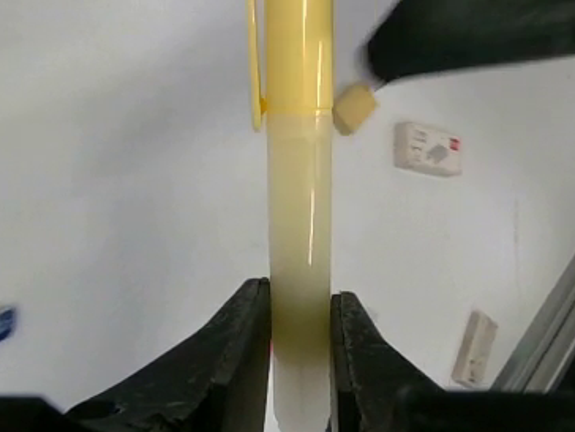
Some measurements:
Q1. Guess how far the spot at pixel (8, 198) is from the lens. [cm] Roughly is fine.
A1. ~30 cm

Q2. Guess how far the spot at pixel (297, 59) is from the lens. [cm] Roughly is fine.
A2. ~13 cm

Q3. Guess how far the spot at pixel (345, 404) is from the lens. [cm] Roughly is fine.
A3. ~8 cm

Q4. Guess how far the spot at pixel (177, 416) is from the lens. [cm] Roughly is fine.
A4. ~7 cm

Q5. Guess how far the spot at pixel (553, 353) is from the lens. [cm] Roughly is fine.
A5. ~52 cm

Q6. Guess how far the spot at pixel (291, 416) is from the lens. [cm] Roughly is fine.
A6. ~15 cm

